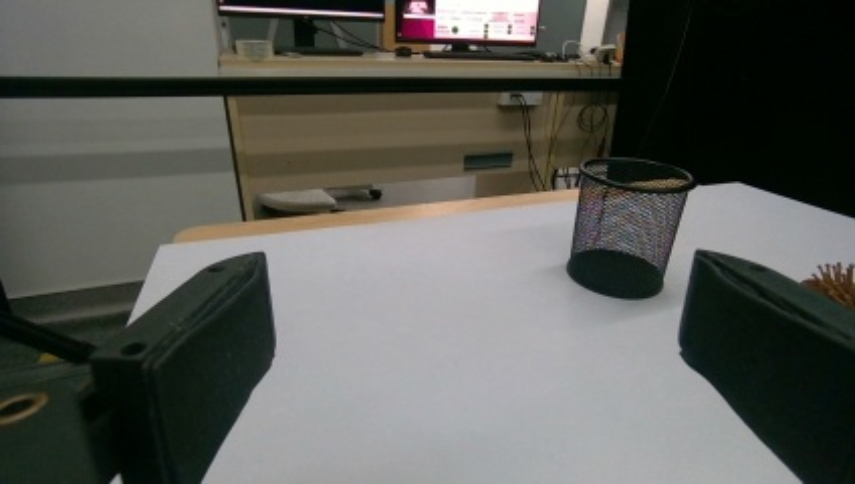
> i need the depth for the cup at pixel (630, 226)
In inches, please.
about 13.4 inches
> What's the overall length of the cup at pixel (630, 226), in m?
about 0.127 meters
